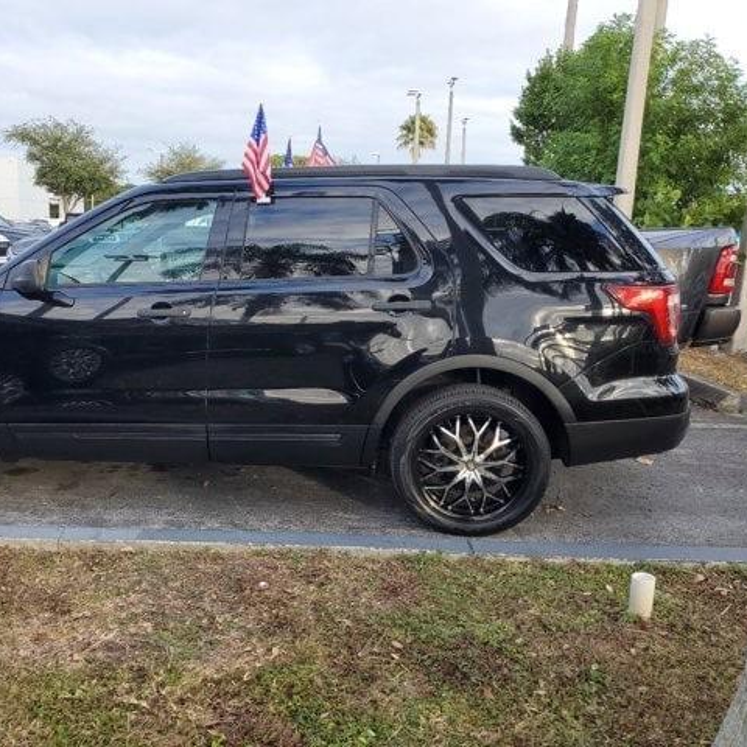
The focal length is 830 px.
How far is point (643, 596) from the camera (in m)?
3.225
